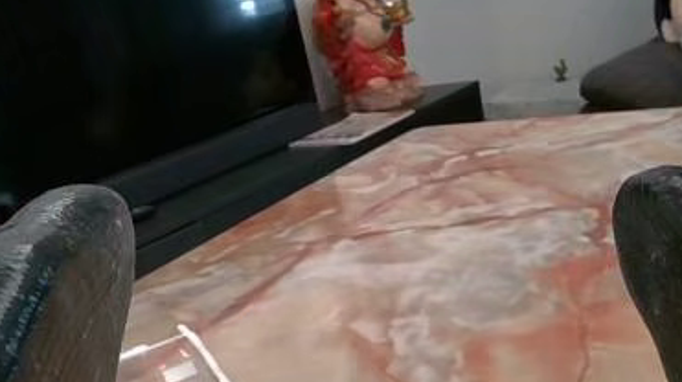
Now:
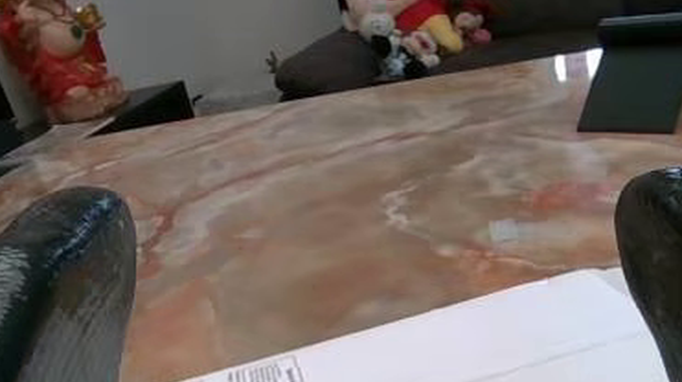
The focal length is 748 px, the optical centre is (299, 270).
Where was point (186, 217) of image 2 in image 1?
hidden
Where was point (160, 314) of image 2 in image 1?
hidden
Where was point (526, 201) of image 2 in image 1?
out of view
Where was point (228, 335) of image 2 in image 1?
out of view
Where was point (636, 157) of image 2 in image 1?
out of view
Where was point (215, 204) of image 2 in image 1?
hidden
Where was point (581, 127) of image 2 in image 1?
out of view
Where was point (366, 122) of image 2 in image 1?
out of view
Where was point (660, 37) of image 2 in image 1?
out of view
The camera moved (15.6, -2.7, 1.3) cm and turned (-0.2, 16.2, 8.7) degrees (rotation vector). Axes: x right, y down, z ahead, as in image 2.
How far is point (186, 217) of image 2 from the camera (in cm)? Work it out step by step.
Match in image 1: hidden, so can't triangulate
Depth by eye ~ 56.9 cm
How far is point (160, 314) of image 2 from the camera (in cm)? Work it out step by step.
Match in image 1: hidden, so can't triangulate
Depth by eye ~ 42.7 cm
